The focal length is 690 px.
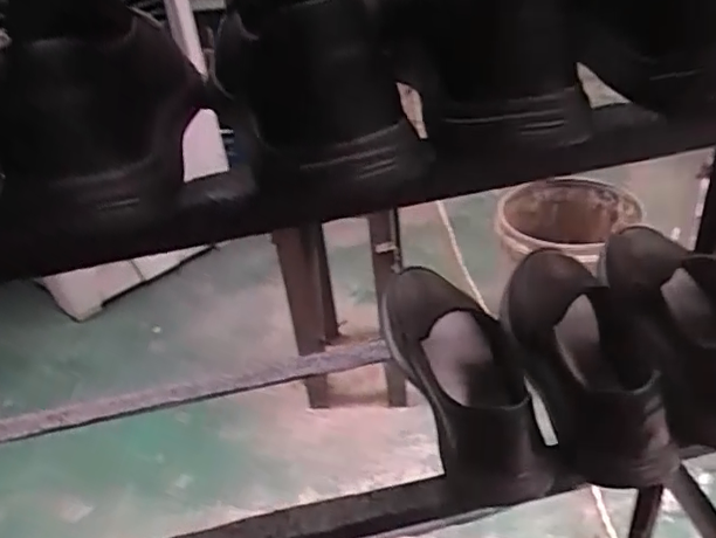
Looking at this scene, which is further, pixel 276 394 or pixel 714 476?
pixel 276 394

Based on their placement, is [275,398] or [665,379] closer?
[665,379]

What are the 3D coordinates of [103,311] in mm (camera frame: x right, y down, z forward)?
(-719, 121, 1948)

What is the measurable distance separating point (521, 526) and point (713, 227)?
2.597 feet

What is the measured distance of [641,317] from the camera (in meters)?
0.666

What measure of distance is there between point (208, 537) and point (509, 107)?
15.89 inches

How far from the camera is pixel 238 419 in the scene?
1558 mm

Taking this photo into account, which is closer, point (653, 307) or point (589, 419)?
point (589, 419)

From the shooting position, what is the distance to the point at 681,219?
4.935 feet

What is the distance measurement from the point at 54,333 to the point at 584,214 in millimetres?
1426

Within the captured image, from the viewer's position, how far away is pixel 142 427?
5.120ft

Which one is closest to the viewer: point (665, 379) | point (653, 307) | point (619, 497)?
point (665, 379)

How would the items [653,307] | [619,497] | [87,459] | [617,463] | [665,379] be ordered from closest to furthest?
[617,463] → [665,379] → [653,307] → [619,497] → [87,459]

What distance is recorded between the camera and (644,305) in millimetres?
653

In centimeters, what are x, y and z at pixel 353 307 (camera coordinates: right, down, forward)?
(-1.1, 10.2, 184.6)

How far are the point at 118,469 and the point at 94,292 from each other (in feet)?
2.056

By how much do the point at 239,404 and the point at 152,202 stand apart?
1278 mm

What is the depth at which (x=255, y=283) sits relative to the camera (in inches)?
73.22

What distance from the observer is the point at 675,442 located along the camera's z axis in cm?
55.8

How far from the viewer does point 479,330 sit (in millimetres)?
673

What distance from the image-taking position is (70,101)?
1.017 feet

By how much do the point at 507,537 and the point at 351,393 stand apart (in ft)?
1.616

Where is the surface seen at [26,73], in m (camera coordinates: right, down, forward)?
(-0.147, -0.087, 0.305)
